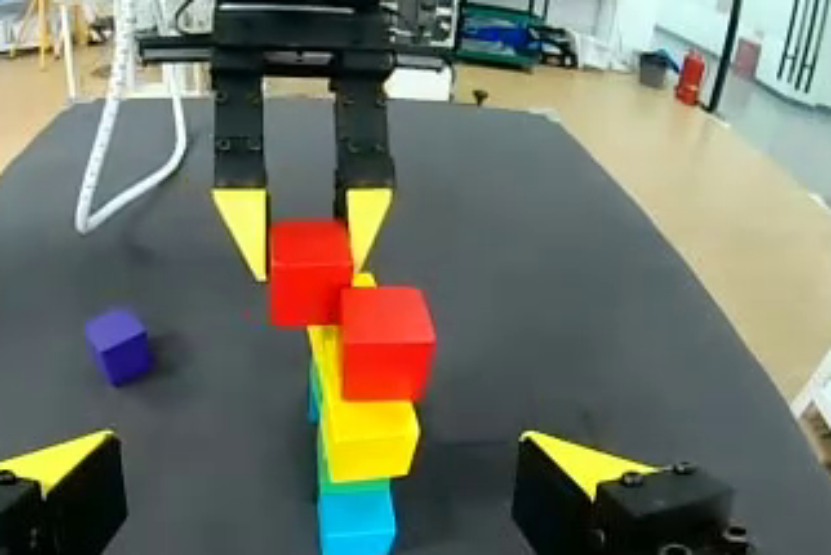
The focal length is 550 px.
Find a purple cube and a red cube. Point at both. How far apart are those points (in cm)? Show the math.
Purple cube: at (120, 339), depth ≈ 28.9 cm
Red cube: at (388, 339), depth ≈ 17.9 cm
Gap across the image ≈ 14.2 cm
Depth gap = 28.9 − 17.9 = 11.0 cm
Straight-line distance = √(gap across the image² + depth gap²) = √(14.2² + 11.0²) = 18.0 cm
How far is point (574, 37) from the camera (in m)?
3.881
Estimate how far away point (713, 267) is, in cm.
178.3
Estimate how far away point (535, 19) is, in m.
3.723
